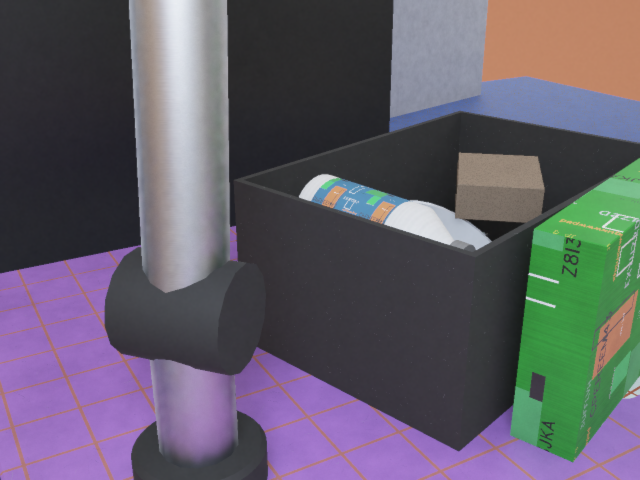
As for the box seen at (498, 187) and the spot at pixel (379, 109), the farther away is the spot at pixel (379, 109).
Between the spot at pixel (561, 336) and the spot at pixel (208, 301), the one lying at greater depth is the spot at pixel (561, 336).
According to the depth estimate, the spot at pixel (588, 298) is 0.53 metres from the camera.
